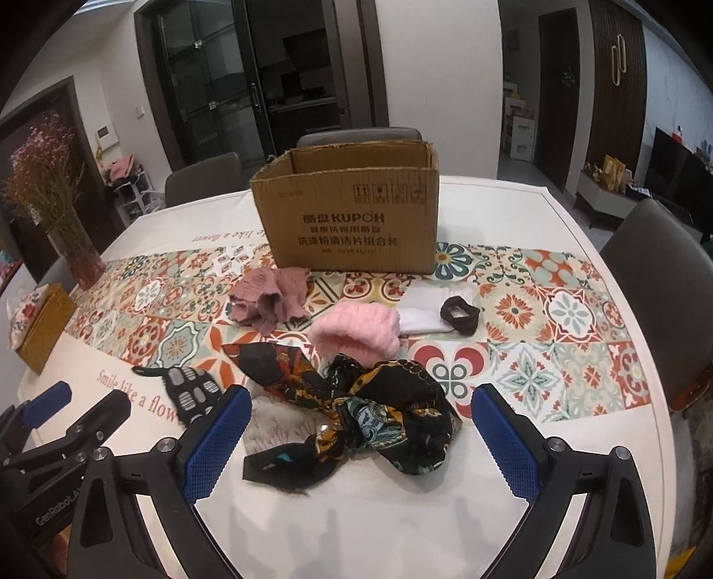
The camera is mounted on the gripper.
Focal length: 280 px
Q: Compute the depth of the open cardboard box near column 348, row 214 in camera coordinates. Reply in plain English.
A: Roughly 31 centimeters.
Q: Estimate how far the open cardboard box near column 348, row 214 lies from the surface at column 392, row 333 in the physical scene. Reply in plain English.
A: Best guess: 15 centimeters.
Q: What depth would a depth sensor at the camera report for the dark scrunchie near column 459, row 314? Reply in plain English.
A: Estimated at 31 centimeters.
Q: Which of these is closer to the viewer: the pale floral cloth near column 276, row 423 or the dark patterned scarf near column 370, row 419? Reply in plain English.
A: The dark patterned scarf is in front.
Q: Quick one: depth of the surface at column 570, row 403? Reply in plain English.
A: Depth: 21 centimeters.
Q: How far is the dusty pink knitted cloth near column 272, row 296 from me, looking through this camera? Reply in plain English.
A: About 31 centimeters from the camera.
